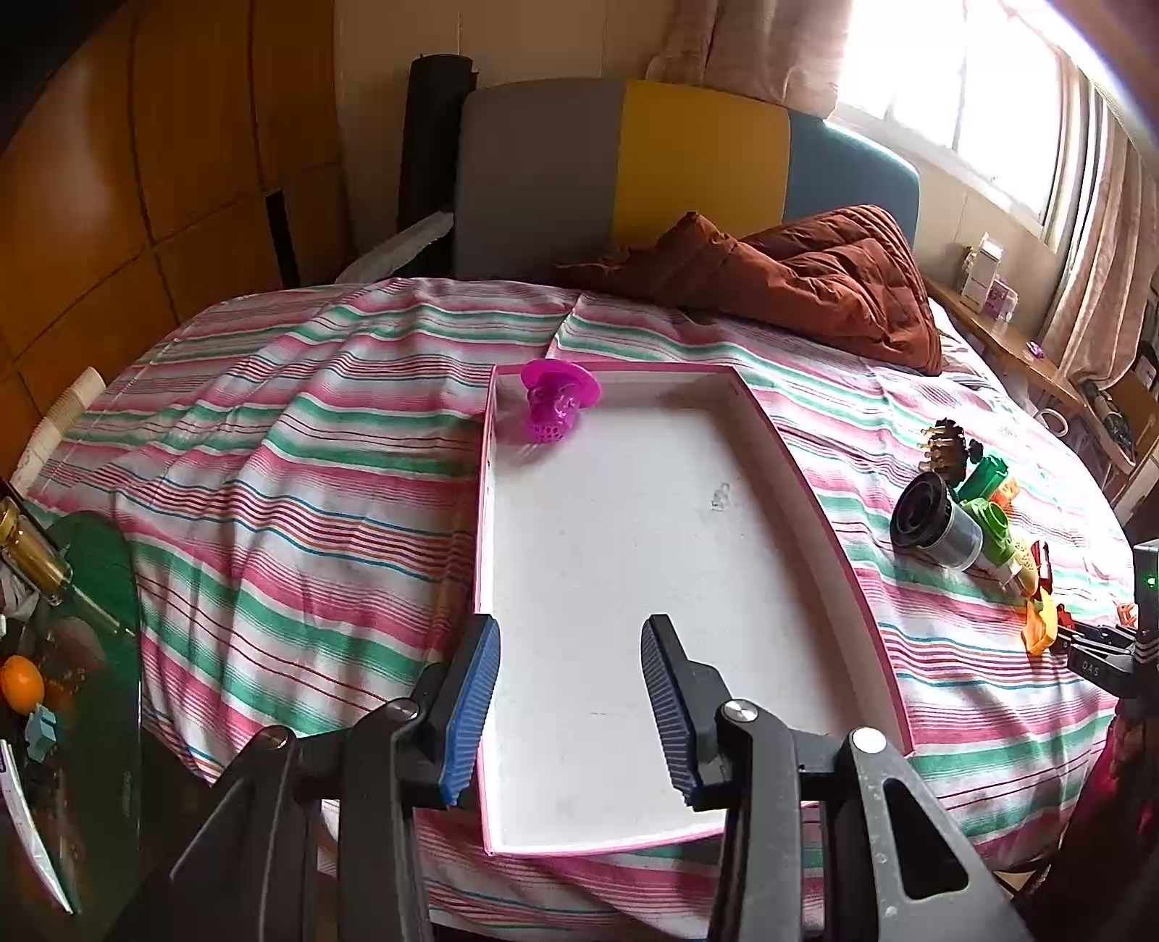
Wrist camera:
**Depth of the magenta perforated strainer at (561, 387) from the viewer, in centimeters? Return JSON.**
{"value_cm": 28.0}

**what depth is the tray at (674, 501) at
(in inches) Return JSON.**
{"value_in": 10.4}

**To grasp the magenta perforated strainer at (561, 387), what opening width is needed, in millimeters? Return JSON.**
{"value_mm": 46}

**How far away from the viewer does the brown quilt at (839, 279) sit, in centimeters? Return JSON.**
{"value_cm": 44.2}

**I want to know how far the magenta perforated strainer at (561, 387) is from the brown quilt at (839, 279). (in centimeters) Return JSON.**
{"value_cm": 44.1}

